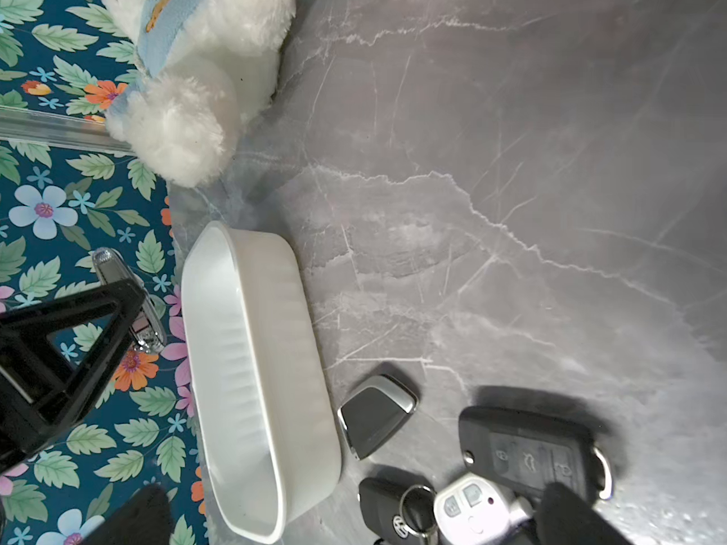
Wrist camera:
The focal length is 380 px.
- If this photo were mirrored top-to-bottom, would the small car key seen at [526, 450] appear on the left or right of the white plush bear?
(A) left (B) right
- (B)
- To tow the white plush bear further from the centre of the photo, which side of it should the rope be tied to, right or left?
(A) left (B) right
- (A)
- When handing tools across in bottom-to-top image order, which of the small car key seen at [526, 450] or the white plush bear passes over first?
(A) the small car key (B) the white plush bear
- (A)
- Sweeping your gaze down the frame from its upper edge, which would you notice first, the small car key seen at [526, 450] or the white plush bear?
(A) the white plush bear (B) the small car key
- (A)
